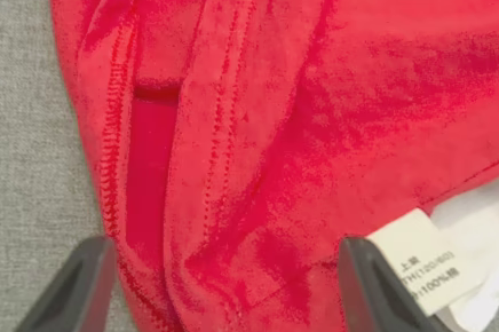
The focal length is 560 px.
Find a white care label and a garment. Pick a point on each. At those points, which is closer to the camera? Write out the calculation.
White care label: at (411, 243), depth: about 15.9 cm
Garment: at (355, 14), depth: about 18.8 cm
Depths: 15.9 < 18.8
Answer: white care label
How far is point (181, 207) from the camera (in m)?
0.16
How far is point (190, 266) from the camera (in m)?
0.16
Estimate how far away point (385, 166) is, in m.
0.17
